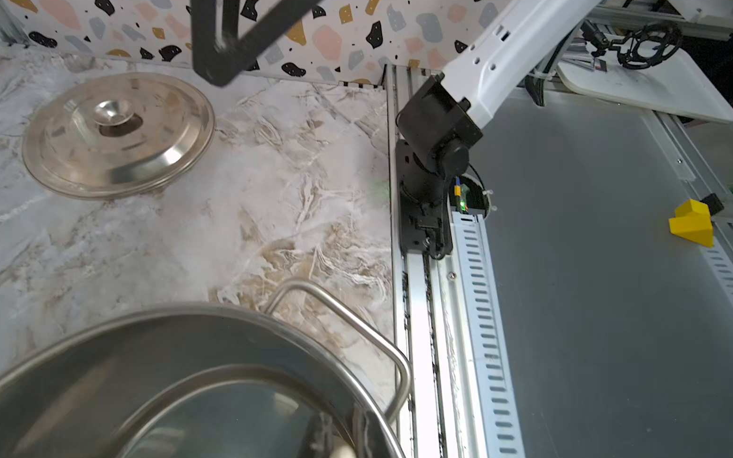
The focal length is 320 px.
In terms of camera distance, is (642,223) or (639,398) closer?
(639,398)

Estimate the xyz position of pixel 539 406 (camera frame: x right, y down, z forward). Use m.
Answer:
(0.191, 0.185, 0.354)

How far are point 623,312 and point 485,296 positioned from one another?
189 mm

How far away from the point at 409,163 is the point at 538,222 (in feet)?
0.72

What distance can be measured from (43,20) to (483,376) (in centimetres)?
92.2

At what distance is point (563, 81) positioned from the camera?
0.73 m

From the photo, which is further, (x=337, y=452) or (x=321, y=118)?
(x=321, y=118)

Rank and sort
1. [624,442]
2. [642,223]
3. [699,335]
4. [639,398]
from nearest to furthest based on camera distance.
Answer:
1. [624,442]
2. [639,398]
3. [699,335]
4. [642,223]

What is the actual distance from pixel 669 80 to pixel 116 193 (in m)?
1.11

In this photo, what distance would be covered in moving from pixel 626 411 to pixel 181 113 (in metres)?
0.70

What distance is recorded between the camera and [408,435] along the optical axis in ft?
1.03

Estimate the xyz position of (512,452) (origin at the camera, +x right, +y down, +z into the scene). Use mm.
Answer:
(149, 215, 323)

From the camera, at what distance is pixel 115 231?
380mm

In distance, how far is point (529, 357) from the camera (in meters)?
0.38

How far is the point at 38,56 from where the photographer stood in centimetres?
53.7

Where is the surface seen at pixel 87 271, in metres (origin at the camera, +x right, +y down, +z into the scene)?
(-0.326, 0.047, 0.347)

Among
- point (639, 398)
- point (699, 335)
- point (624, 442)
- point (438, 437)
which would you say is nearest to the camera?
point (438, 437)

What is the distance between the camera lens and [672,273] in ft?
1.60

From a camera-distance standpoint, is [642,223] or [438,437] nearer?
[438,437]

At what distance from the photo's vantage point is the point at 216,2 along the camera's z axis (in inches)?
5.20

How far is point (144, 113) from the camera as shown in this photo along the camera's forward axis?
47.7 centimetres

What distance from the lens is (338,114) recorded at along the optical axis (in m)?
0.57

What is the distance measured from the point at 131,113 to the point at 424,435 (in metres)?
0.56
